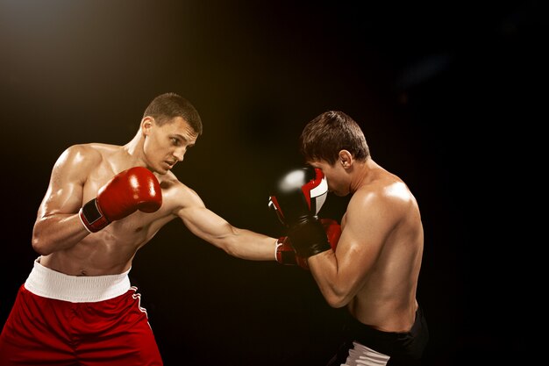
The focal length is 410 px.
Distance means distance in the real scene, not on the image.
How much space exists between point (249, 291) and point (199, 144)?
3.36 feet

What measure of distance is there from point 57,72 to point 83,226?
3.90 feet

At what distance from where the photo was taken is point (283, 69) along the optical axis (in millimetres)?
2699

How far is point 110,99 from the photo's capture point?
2518 millimetres

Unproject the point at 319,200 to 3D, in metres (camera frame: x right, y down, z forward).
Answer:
(0.22, 0.08, 1.96)

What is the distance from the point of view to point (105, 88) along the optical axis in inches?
98.6

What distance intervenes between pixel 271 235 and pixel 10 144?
1693 millimetres

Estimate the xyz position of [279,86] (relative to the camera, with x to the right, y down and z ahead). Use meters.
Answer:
(0.03, -0.64, 2.70)

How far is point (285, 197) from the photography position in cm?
189

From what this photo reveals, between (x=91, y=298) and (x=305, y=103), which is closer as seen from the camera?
(x=91, y=298)

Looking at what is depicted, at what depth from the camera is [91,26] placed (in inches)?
98.7

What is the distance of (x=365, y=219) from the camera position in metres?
1.65

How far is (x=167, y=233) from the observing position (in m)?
2.60

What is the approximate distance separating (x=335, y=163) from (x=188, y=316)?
145cm

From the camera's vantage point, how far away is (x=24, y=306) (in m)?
1.94

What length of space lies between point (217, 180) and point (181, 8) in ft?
3.67

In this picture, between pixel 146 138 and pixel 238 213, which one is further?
pixel 238 213

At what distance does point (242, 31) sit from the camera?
2.65 m

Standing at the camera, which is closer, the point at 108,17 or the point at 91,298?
the point at 91,298

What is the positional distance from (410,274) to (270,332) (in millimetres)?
1265

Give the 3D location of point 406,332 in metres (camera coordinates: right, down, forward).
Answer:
(0.57, 0.64, 1.75)
